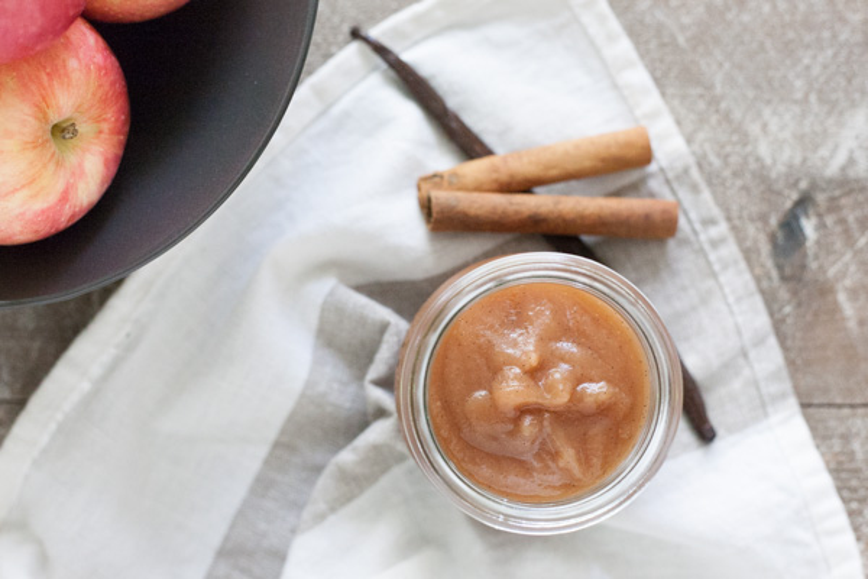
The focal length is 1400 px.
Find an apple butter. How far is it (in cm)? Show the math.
Location: (537, 391)
Edges: (439, 443), (635, 336)
Span in pixels = sqrt((635 - 439)**2 + (443 - 336)**2) = 223 px
Actual span ~ 6.9 cm
Depth = focal length * actual span / span in pixels = 1400 * 6.9 / 223 = 43.3 cm
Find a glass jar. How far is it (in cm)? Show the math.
Location: (606, 487)
Edges: (421, 307), (653, 475)
Span in pixels = sqrt((653 - 421)**2 + (475 - 307)**2) = 286 px
Actual span ~ 8.9 cm
Depth = focal length * actual span / span in pixels = 1400 * 8.9 / 286 = 43.6 cm
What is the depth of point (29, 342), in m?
0.477
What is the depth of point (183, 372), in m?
0.475
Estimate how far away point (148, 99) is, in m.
0.422
